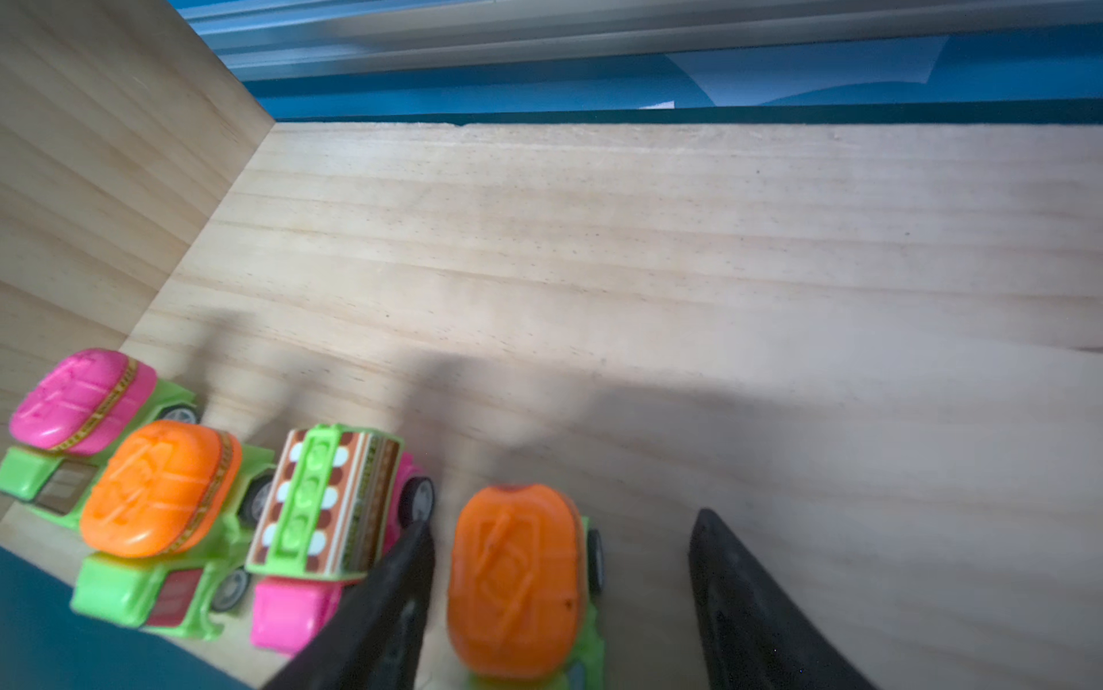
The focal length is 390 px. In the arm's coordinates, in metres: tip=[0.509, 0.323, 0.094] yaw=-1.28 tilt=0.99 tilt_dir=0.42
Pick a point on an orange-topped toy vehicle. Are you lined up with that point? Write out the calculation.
Orange-topped toy vehicle: pixel (174, 506)
Where the gripper would land if lowered vertically: (550, 537)
Error right in the image ≈ -0.089 m
Error up in the image ≈ 0.006 m
Image right, in the arm's axes = (cos(yaw), sin(yaw)) = (cos(-1.28), sin(-1.28)) = (0.287, -0.958)
Image up, in the arm's axes = (-sin(yaw), cos(yaw)) = (0.958, 0.287)
Move = error right × image right + error up × image up = -0.089 × (0.287, -0.958) + 0.006 × (0.958, 0.287) = (-0.020, 0.087) m
Target = tip + move = (0.509, 0.323) + (-0.020, 0.087) = (0.489, 0.410) m
Distance to move = √((-0.020)² + 0.087²) = 0.089 m
Lined up (within 0.02 m)? 0.089 ≥ 0.02, so no
